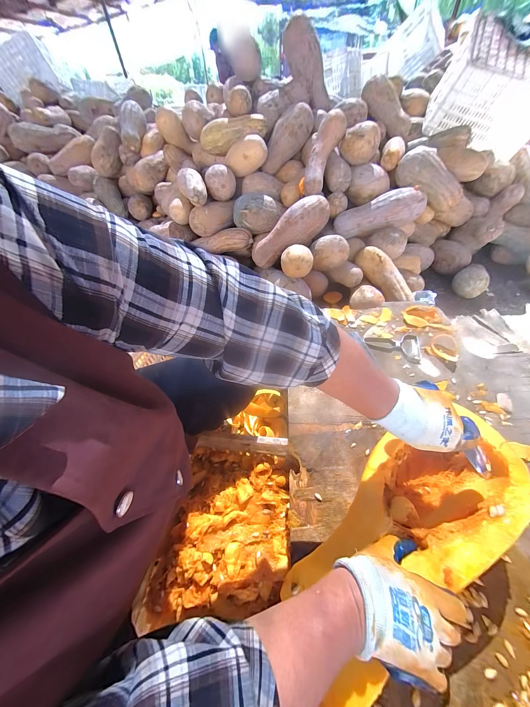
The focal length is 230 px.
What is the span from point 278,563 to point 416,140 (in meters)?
2.12

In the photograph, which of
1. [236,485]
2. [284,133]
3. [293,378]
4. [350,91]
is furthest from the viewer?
[350,91]

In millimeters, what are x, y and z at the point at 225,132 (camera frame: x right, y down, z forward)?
(-197, -1113, 1152)

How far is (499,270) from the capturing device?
148.5 cm

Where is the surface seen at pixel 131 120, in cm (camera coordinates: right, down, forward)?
(-85.0, -148.2, 146.0)

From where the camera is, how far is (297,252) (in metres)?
1.03

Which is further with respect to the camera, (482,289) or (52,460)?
(482,289)

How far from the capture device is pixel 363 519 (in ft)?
1.13

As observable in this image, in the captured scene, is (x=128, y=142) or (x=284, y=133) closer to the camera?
(x=284, y=133)

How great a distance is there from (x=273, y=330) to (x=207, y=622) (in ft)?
0.92

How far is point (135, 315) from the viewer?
0.515 feet

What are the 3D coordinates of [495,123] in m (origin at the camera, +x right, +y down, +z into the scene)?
(1.248, -1.241, 1.238)

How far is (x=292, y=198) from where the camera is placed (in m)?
1.22

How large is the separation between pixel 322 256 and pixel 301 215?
8.54 inches

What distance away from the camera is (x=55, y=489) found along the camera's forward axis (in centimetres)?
11.8

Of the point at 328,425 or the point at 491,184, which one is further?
the point at 491,184

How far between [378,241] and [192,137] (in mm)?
1216

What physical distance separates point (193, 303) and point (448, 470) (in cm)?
50.3

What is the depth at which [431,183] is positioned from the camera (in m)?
1.18

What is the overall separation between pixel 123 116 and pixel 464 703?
2.48m

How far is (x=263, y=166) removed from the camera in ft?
4.12

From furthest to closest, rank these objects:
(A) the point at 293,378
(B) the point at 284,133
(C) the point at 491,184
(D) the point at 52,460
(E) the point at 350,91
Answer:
(E) the point at 350,91
(C) the point at 491,184
(B) the point at 284,133
(A) the point at 293,378
(D) the point at 52,460

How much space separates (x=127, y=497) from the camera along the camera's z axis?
181 mm
